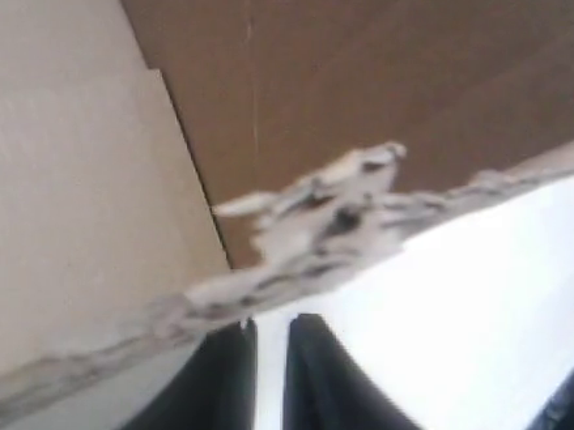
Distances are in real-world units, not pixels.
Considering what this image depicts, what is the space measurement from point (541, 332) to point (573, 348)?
2.3cm

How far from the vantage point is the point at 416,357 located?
0.304m

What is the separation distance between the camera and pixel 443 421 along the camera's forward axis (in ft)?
0.983

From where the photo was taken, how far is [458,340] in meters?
0.318

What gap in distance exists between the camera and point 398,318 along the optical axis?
0.306 meters

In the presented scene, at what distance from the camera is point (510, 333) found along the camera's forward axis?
1.100 ft

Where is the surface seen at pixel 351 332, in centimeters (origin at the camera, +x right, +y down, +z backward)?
(2.9, 5.3, -29.1)

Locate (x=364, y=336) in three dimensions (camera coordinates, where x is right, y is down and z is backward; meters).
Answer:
(0.035, 0.055, -0.294)

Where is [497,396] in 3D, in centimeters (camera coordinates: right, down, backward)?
(10.3, 8.9, -31.9)

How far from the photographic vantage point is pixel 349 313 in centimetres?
29.3

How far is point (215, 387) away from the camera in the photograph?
8.9 cm

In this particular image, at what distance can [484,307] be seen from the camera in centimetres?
33.2

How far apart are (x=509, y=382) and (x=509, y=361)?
10 mm

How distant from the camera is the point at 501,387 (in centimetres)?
32.2
